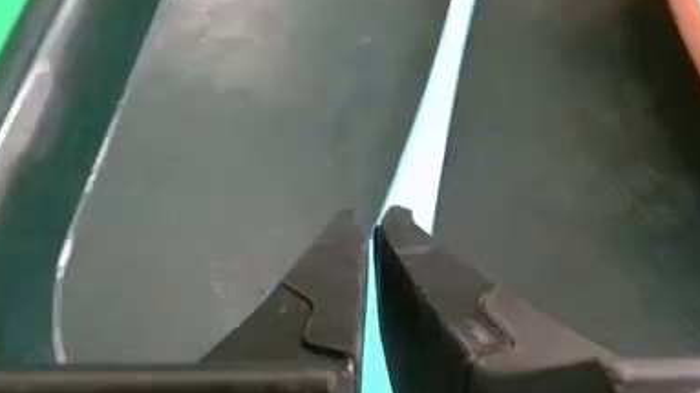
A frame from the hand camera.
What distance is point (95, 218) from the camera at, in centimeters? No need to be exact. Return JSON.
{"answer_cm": 13}
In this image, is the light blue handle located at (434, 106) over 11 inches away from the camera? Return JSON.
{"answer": false}
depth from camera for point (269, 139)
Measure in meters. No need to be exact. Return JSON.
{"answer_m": 0.14}
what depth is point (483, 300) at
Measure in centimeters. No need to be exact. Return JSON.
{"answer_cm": 7}
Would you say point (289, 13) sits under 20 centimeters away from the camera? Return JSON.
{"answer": true}
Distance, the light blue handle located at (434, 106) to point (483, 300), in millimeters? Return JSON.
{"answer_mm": 74}
